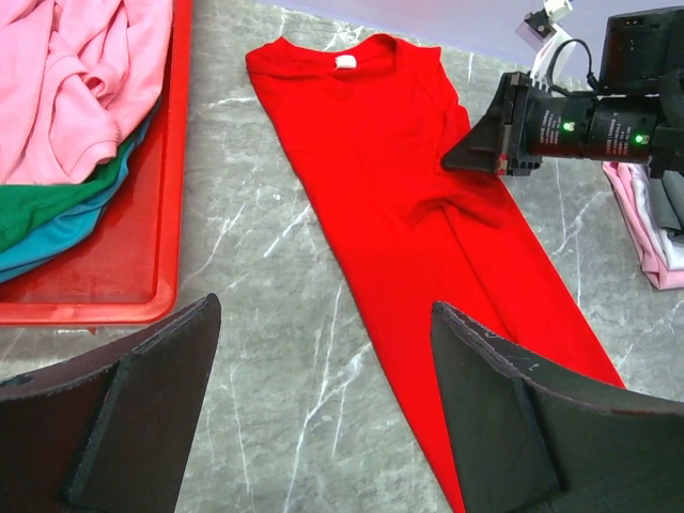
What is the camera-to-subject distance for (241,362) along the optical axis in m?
0.354

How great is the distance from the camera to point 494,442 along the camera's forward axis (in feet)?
0.289

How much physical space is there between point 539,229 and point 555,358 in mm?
165

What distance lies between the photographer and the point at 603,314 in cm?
51.2

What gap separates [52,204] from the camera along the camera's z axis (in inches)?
12.29

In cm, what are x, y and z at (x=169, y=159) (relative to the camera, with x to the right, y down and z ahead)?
(-13.0, -7.5, 31.5)

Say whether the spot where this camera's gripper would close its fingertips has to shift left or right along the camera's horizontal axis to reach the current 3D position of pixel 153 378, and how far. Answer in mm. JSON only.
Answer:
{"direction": "left", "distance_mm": 38}

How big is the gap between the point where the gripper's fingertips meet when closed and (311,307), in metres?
0.245

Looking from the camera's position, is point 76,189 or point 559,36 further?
point 559,36

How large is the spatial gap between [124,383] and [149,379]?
1.1 cm

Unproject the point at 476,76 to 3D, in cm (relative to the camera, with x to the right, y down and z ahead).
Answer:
(19.6, -26.4, 60.0)

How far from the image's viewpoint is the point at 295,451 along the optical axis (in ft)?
1.125

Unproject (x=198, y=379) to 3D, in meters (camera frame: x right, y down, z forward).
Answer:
(-0.044, 0.037, 0.128)

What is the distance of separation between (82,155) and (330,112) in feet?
0.843

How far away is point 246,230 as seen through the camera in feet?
1.309

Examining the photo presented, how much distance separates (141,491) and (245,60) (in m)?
0.474

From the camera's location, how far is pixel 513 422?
78 millimetres

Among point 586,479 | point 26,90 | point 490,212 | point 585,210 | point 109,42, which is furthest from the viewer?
point 585,210

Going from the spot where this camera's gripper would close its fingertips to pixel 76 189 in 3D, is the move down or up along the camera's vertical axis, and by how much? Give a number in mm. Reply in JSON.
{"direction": "up", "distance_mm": 71}

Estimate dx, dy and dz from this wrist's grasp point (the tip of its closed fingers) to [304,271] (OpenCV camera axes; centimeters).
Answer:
(-2.9, -0.5, 25.3)

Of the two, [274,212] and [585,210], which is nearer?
[274,212]

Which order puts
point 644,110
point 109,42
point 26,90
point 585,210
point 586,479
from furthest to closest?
1. point 585,210
2. point 109,42
3. point 644,110
4. point 26,90
5. point 586,479

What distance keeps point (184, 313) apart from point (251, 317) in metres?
0.251

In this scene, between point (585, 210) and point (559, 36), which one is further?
point (585, 210)

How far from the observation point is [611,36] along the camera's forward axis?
334 mm

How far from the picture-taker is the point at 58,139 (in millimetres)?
321
